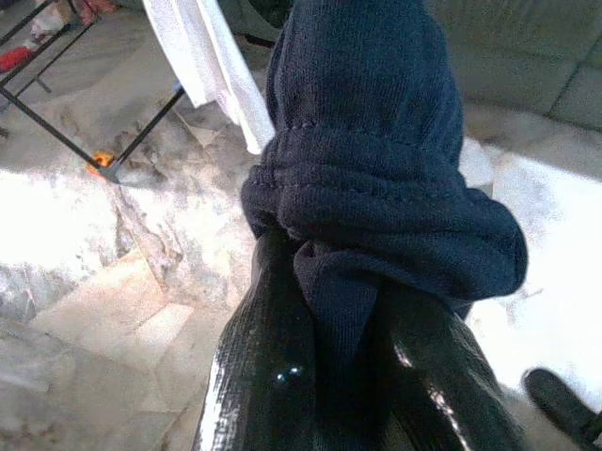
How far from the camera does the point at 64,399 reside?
0.862 m

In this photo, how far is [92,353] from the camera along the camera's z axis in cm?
89.5

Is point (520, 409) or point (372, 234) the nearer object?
point (372, 234)

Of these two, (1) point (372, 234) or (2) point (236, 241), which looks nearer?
(1) point (372, 234)

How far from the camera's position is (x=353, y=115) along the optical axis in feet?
0.235

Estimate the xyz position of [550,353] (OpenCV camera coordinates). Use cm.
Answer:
(47.4, 24.9, 72.9)

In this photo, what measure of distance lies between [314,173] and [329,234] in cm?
1.1

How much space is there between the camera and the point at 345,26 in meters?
0.071

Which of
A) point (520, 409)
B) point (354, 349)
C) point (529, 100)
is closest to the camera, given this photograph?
point (354, 349)

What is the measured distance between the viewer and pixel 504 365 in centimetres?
73.3

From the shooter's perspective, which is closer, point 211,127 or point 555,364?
point 555,364

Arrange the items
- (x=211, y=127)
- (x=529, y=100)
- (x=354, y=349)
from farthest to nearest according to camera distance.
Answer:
(x=211, y=127), (x=529, y=100), (x=354, y=349)

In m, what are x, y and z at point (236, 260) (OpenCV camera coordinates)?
(-0.163, 0.089, 0.930)

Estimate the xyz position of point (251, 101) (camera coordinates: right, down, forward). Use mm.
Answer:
(-99, -232, 725)

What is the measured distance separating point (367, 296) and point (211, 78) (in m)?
0.739

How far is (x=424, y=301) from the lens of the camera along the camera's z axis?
6.2cm

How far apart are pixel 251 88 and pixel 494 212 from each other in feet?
2.294

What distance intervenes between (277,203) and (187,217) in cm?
98.7

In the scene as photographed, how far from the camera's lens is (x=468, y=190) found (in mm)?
74

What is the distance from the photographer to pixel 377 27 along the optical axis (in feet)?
0.232

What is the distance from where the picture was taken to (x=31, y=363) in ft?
2.992

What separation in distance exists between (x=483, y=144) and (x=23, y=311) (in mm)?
1258
